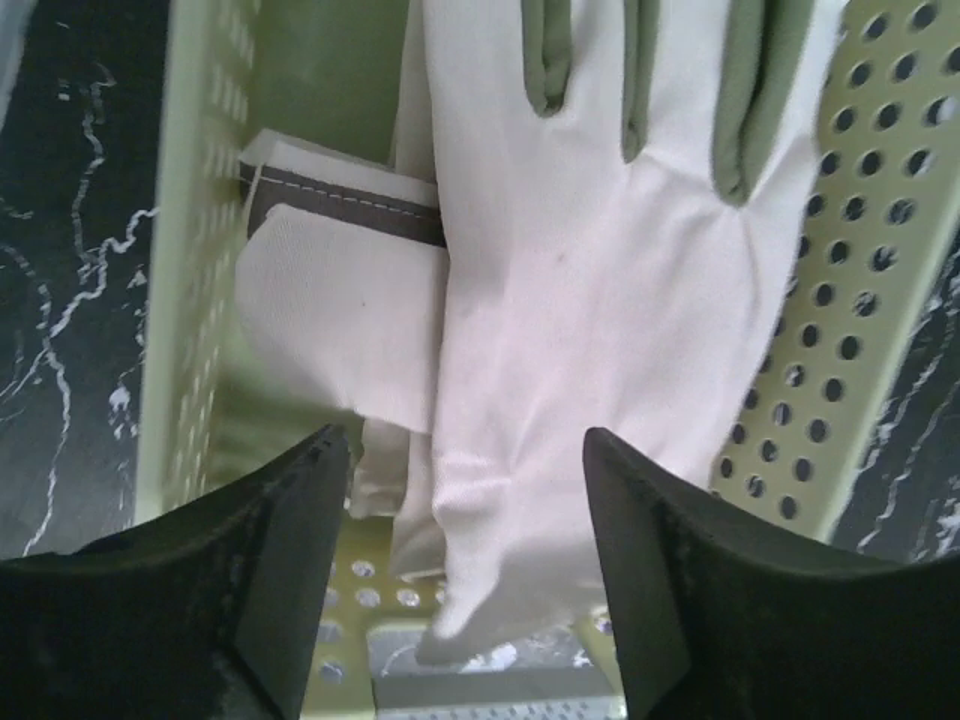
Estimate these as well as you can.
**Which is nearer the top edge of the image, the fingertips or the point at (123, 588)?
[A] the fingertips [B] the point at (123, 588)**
[A] the fingertips

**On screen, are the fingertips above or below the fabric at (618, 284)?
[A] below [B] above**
[A] below

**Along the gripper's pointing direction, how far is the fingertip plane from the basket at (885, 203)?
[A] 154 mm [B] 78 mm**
[B] 78 mm

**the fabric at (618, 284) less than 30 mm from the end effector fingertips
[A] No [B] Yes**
[A] No

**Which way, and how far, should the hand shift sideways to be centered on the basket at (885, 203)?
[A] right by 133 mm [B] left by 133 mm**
[A] right by 133 mm

